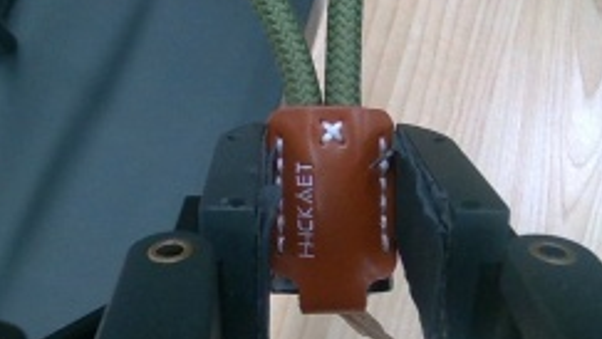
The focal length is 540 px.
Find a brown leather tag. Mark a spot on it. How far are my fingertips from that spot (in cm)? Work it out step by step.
Where the fingertips would meet: pixel (321, 155), depth ≈ 10.8 cm
Brown leather tag: pixel (328, 144), depth ≈ 9.5 cm
Forward = object depth - fingertip depth = 9.5 - 10.8 = -1.3 cm
Right of the fingertips ≈ 0.1 cm
Down from the fingertips ≈ -0.1 cm
Total distance = sqrt(forward^2 + right^2 + down^2) = sqrt((-1.3)^2 + 0.1^2 + (-0.1)^2) = 1.3 cm
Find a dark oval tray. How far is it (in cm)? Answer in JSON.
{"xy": [48, 162], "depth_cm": 26.4}
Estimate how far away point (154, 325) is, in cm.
6.2
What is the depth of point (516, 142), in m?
0.295
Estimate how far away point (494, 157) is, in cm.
29.2
